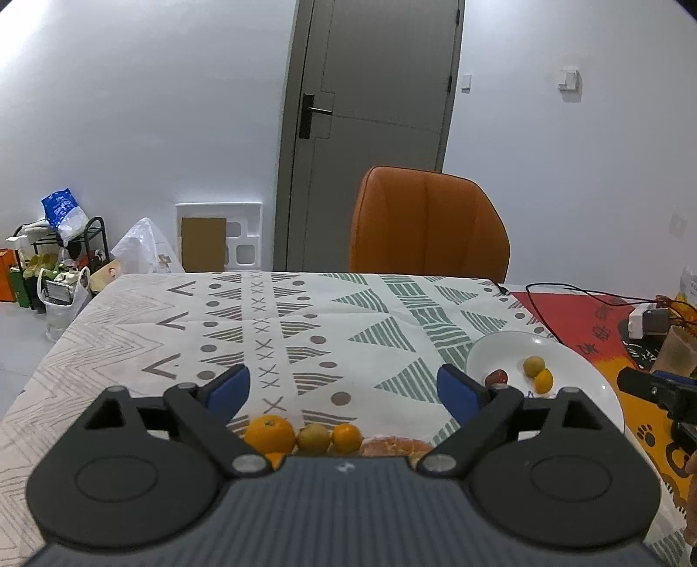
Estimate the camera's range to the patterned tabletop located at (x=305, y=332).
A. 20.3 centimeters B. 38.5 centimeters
B
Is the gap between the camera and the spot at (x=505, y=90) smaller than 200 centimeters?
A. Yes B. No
A
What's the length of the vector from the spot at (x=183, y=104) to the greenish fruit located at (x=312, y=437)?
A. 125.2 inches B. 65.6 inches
B
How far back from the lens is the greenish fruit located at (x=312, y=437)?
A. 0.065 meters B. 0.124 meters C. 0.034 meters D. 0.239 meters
D
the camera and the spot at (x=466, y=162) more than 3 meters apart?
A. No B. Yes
A
